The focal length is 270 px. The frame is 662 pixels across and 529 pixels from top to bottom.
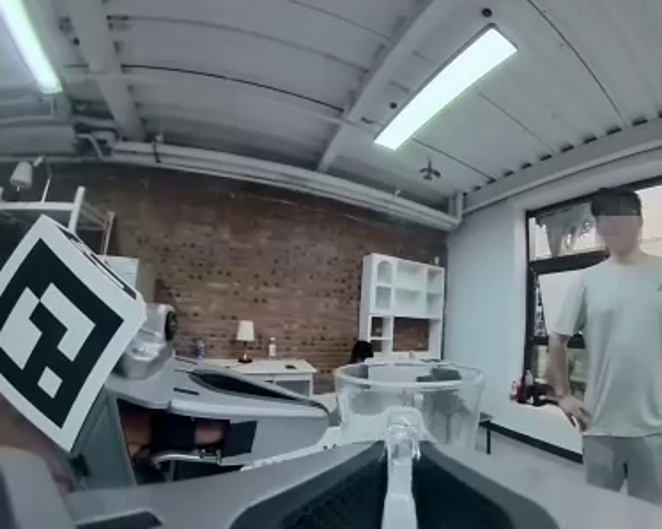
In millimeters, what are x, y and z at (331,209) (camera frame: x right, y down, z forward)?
(1, -623, 3122)

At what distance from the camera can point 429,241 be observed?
3416mm

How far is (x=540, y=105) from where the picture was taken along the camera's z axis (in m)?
1.532

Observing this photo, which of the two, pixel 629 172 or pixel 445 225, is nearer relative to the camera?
pixel 629 172

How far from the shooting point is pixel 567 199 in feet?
6.831

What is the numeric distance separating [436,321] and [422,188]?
5.559ft

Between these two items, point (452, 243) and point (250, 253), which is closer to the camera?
point (250, 253)

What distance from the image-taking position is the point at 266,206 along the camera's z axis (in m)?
2.924

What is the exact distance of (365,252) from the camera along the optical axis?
3147mm

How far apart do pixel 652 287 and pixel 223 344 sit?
3048mm

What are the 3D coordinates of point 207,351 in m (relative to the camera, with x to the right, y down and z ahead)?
(-1.213, 0.785, 2.510)

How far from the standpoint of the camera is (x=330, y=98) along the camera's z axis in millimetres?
2092

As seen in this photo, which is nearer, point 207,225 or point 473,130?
point 473,130

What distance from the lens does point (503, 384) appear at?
7.185ft

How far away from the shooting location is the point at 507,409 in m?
2.064

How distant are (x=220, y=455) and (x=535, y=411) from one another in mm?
2836

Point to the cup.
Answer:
[411, 393]

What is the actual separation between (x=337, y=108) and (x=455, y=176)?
151.9cm
